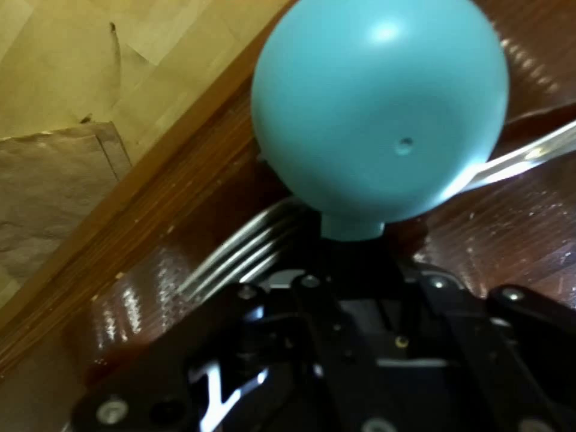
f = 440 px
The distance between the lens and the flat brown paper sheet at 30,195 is 32.6 centimetres.
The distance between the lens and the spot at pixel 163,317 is 20.5 centimetres.
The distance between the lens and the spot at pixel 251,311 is 11.2 centimetres.
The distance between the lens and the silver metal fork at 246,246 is 16.7 centimetres.
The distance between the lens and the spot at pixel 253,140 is 14.7 centimetres.
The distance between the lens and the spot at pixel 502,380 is 8.3 centimetres.
